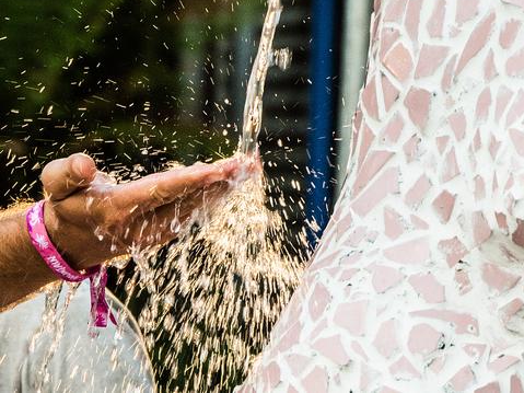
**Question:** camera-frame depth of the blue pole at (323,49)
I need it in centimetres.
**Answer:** That's 243.6 centimetres.

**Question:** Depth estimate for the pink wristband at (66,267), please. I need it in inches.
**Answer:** Somewhere near 48.5 inches.

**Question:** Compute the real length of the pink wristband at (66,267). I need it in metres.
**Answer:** Looks like 0.092 metres.

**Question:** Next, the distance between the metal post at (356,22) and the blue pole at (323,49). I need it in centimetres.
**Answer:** About 17.3 centimetres, straight-line.

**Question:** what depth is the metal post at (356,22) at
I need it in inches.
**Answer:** Close to 89.5 inches.

